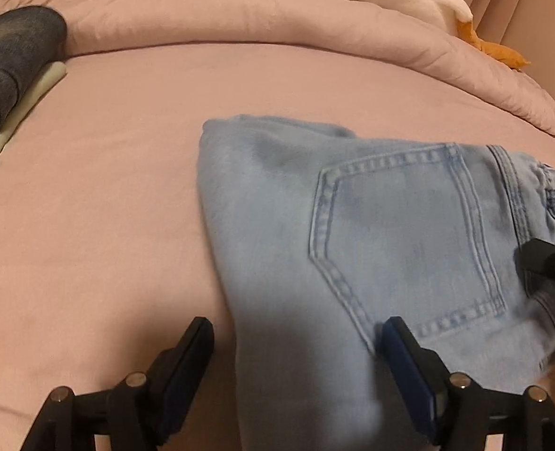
The estimated depth of pixel (226,83) from the camera is 24.8 cm.
From the viewpoint of this photo, pixel (482,364) is 9.9 cm away.
From the lens, pixel (440,307) is about 11.6 cm away.
Seen from the camera, pixel (497,103) lies further off than pixel (214,258) by about 25.0 cm.
The image puts pixel (392,398) at a depth of 9.2 cm.
The depth of pixel (346,433) is 8.4 cm.
